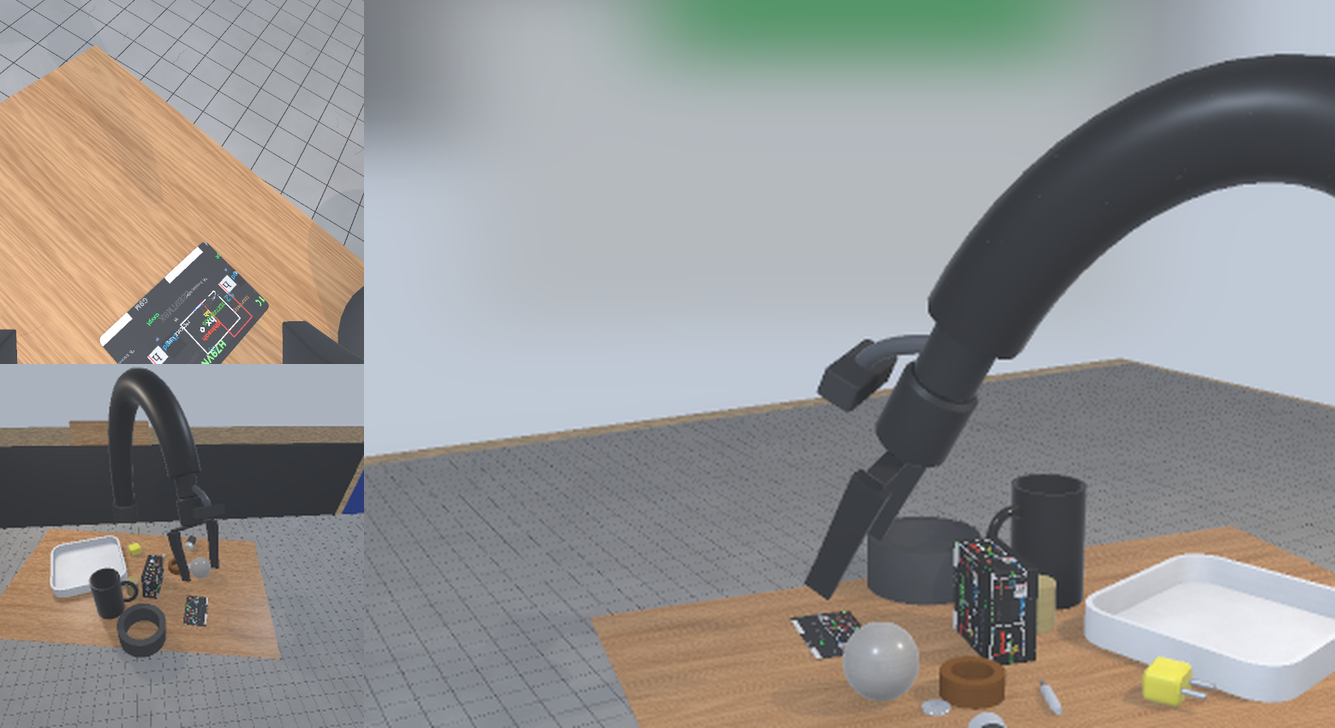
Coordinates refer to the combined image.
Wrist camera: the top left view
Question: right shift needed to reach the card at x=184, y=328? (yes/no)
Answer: yes

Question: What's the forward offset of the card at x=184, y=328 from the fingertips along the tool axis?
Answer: 3.4 in ahead.

